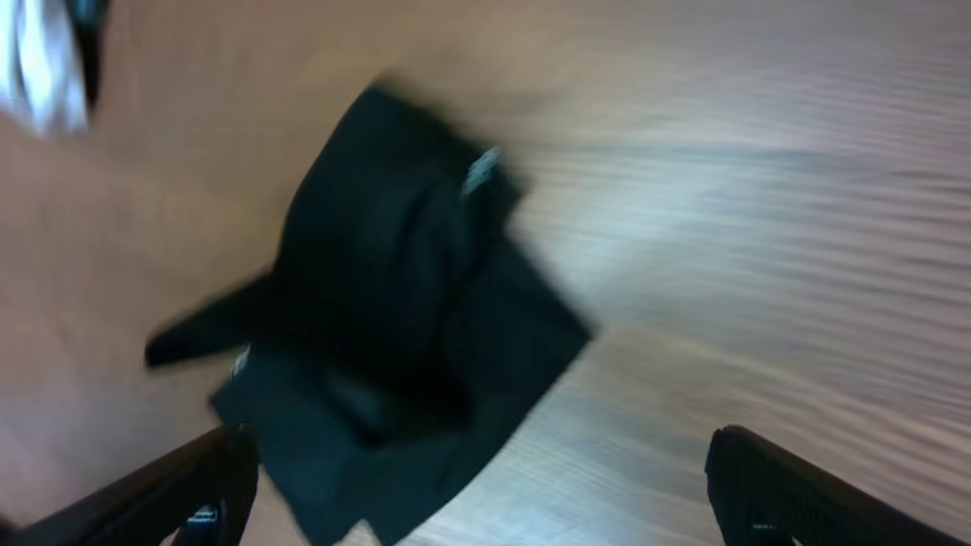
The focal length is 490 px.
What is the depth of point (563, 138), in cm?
29.7
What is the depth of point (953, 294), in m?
0.241
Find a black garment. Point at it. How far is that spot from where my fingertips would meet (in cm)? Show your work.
Where the fingertips would meet: pixel (479, 451), depth ~ 9.5 cm
Black garment: pixel (413, 334), depth ~ 32.2 cm
Forward = object depth - fingertip depth = 32.2 - 9.5 = 22.7 cm
Right of the fingertips ~ -4.4 cm
Down from the fingertips ~ 0.7 cm
Straight-line distance = sqrt(forward**2 + right**2 + down**2) = sqrt(22.7**2 + (-4.4)**2 + 0.7**2) = 23.1 cm
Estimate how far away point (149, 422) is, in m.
0.407
